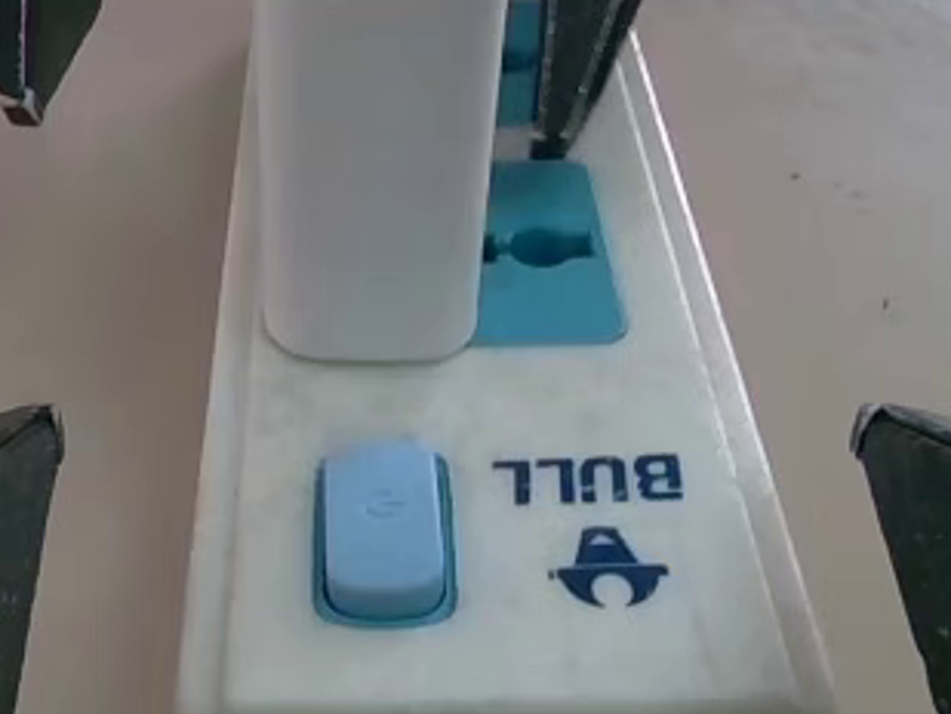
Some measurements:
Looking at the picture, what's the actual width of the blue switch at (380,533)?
Maybe 1.3 centimeters.
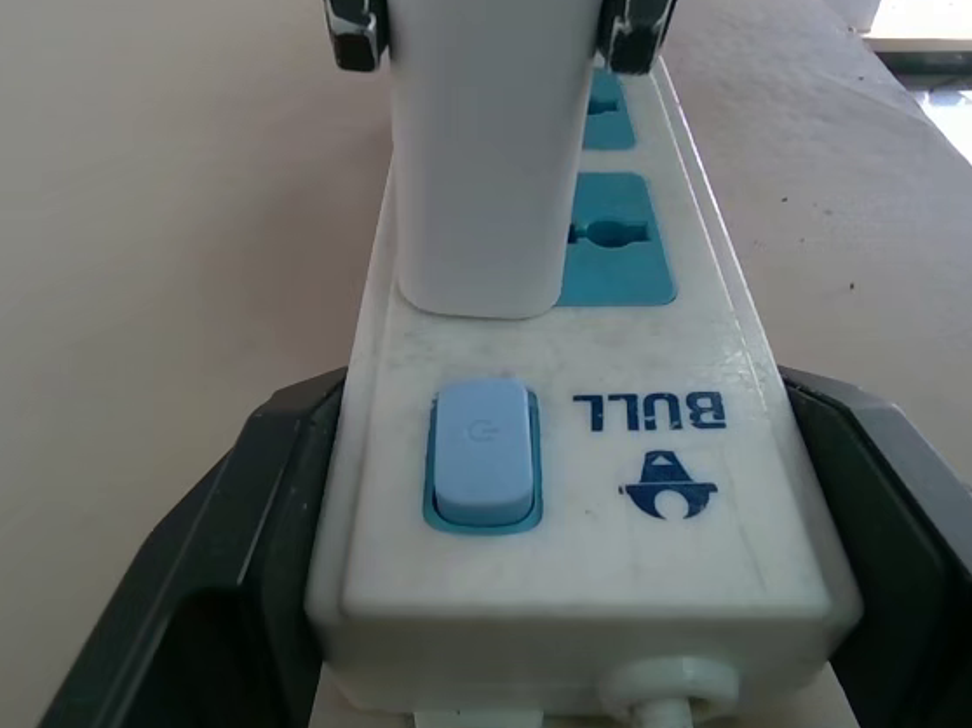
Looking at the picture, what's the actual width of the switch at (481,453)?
Maybe 1.3 centimeters.
